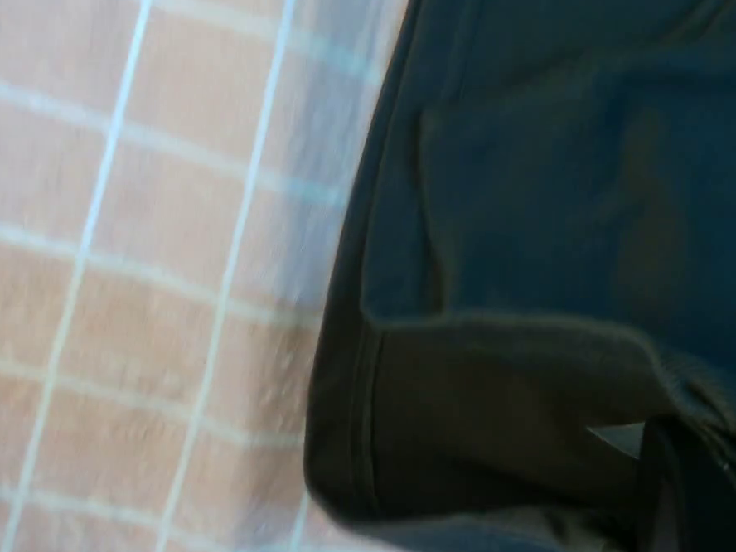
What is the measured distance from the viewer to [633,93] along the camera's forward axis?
0.728ft

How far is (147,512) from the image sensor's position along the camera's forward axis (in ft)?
0.86

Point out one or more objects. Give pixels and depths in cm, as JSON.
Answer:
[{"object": "shirt", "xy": [635, 187], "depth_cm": 22.0}, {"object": "cloth", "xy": [530, 223], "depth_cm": 22.5}]

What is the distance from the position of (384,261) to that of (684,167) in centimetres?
9.5

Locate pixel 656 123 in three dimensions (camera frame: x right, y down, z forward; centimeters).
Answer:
(8.7, -4.6, 22.0)

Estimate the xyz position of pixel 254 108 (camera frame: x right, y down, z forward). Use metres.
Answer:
(-0.036, -0.054, 0.244)

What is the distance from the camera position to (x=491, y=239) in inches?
8.88

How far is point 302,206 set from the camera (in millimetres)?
250

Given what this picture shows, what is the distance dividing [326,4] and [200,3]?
39 millimetres

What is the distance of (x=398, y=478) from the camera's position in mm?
230

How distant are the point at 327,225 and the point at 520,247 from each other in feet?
0.22

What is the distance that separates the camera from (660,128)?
0.720 ft

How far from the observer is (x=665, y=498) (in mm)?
98

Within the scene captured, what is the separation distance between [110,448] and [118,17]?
13.8cm

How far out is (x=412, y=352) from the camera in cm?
23.0
